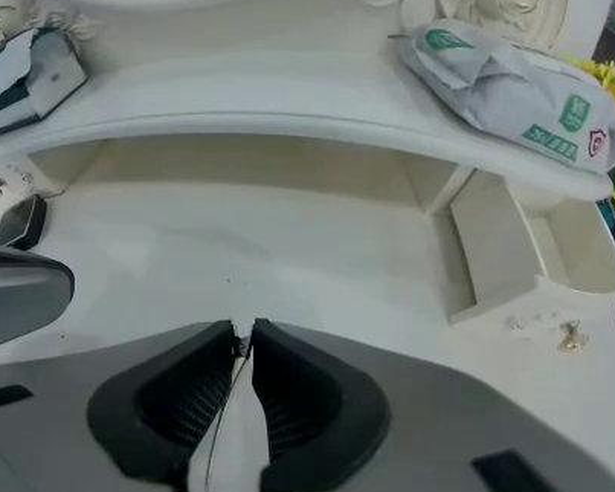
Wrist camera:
### In this picture, how far from the camera is the spot at pixel (66, 38)? I need it in millimeters. Roughly is fine. Digits only.
89

### Does the spot at pixel (127, 188) or the spot at pixel (292, 124) sit farther from the camera?
spot at pixel (127, 188)

### So how far away from us is the spot at pixel (119, 77) in this picture? I need it in millimeters. Roughly is fine. Digits only.
135

